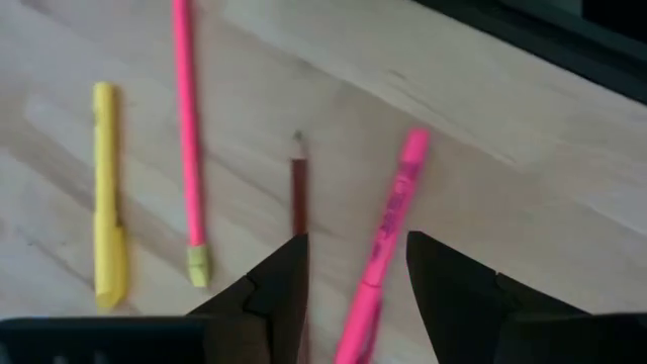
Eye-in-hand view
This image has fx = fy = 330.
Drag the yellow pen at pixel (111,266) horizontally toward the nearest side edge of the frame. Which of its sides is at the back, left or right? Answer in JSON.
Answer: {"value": "right"}
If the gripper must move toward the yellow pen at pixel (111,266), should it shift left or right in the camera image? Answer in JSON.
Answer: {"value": "left"}
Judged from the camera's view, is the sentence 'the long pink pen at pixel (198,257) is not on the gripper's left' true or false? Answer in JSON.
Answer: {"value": "false"}
